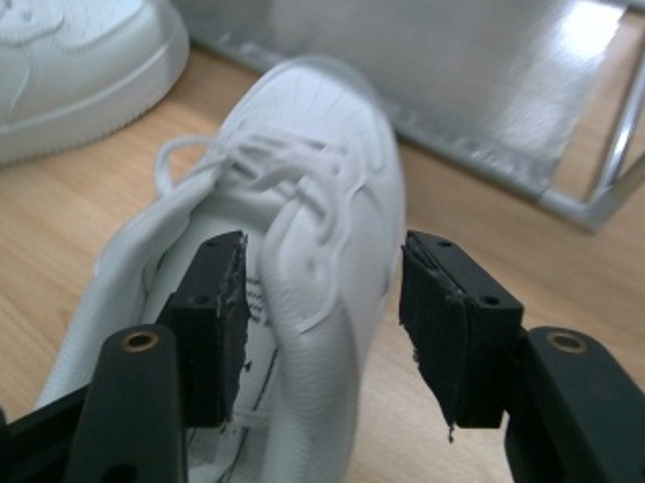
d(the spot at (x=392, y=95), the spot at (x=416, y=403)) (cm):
20.5
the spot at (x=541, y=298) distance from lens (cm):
23.4
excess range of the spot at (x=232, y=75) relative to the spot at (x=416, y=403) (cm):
10.8
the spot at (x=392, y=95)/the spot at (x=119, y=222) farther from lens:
spot at (x=392, y=95)
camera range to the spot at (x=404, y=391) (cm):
20.2
